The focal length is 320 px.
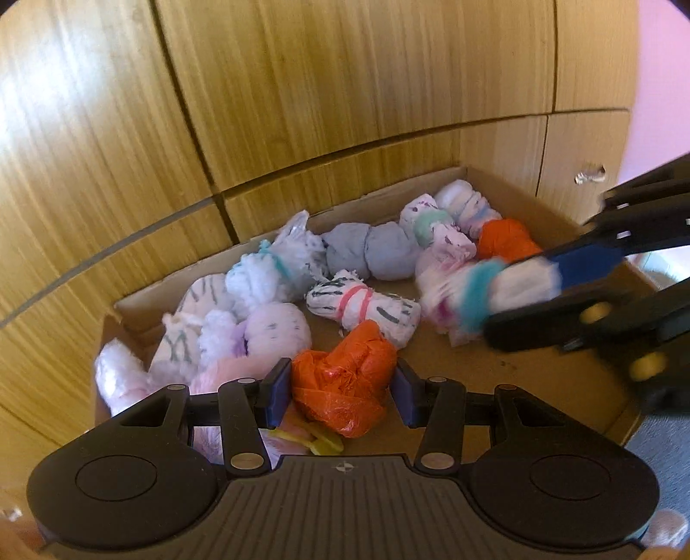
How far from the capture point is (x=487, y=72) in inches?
7.79

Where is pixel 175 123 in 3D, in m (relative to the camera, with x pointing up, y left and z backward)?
(0.095, 0.098, -0.145)

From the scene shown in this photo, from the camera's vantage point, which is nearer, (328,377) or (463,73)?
(328,377)

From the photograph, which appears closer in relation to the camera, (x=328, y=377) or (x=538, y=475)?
(x=538, y=475)

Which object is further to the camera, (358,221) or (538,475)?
(358,221)

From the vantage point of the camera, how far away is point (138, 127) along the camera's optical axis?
135 millimetres

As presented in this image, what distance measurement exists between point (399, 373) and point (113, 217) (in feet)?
0.614

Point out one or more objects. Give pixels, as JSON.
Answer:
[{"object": "mint band", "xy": [425, 224]}, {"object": "pink band", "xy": [364, 311]}]

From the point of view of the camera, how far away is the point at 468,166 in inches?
9.34

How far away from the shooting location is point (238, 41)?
12.9 centimetres

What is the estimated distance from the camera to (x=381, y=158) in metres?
0.219

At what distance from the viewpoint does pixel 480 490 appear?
0.048 meters

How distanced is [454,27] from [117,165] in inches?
9.49

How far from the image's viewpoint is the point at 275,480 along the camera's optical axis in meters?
0.053

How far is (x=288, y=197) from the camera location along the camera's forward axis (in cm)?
20.8

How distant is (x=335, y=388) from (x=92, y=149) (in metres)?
0.185

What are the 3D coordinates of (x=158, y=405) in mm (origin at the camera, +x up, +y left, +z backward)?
(-33, 55, -77)

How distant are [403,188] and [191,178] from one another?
0.154 m
